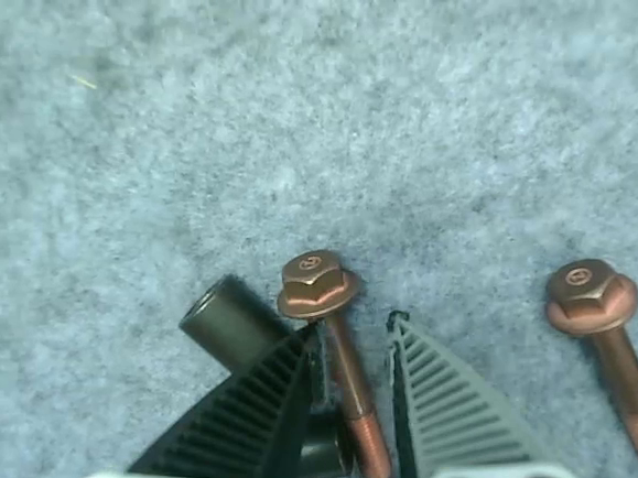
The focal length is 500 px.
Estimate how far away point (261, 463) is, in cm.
8.5
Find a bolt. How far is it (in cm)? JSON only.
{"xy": [342, 365], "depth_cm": 12.5}
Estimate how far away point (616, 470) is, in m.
0.148
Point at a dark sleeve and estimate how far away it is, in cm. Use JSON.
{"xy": [228, 319], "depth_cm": 12.0}
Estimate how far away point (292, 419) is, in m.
0.104
